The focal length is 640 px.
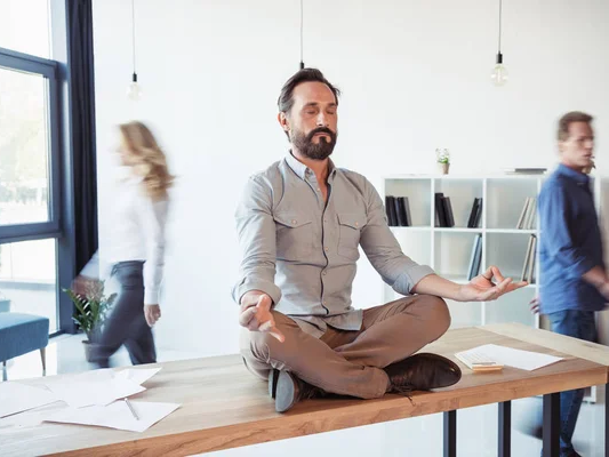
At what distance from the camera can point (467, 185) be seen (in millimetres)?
4580

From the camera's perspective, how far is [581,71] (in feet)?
13.9

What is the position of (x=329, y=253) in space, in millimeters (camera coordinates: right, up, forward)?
(82, -80, 2077)

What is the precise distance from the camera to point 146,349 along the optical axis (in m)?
3.20

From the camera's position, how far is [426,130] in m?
4.69

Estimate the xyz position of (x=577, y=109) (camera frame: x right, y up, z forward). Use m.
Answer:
(1.84, 0.80, 4.28)

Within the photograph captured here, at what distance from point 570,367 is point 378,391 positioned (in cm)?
68

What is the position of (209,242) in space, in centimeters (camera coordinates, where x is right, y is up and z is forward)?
(-79, -12, 534)

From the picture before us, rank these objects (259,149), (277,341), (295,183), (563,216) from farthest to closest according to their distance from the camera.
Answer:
(259,149)
(563,216)
(295,183)
(277,341)

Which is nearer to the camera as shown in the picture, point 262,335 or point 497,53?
point 262,335

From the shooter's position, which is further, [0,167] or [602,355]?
[0,167]

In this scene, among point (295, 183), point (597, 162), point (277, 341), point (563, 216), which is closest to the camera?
point (277, 341)

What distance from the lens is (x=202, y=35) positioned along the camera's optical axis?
207 inches

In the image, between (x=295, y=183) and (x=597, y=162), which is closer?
(x=295, y=183)

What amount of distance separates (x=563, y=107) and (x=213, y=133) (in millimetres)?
2694

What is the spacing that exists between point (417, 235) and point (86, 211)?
10.6ft

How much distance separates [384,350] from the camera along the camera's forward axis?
1799mm

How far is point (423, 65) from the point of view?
468cm

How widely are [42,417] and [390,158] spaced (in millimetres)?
3590

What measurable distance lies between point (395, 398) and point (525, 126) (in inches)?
125

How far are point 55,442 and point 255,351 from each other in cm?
52

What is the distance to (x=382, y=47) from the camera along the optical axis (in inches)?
189

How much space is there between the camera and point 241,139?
17.1ft
